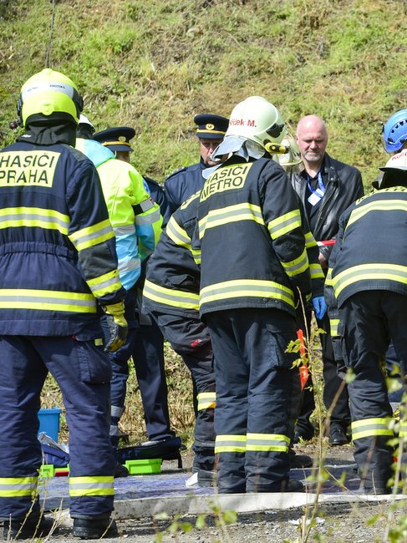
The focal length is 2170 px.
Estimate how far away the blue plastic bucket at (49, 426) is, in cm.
1614.1
